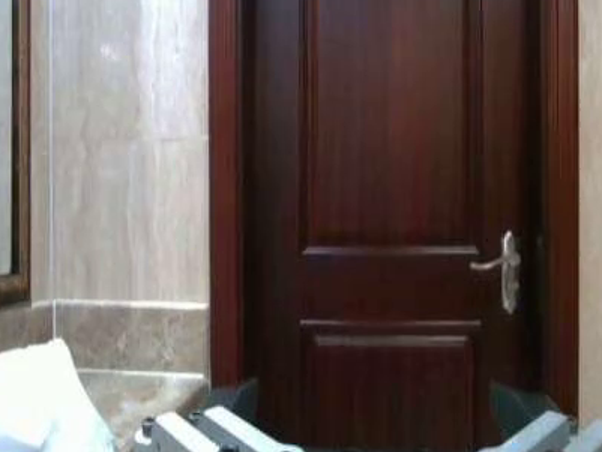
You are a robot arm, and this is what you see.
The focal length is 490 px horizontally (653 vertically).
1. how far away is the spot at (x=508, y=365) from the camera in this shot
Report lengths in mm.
1113 mm
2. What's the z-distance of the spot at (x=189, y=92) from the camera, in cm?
116.1 cm
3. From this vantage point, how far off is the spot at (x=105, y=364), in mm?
1154 mm
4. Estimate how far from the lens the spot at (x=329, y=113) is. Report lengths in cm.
119.4 cm
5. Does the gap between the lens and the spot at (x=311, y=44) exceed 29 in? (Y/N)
Y
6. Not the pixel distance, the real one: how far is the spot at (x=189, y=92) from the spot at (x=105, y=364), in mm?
505 mm
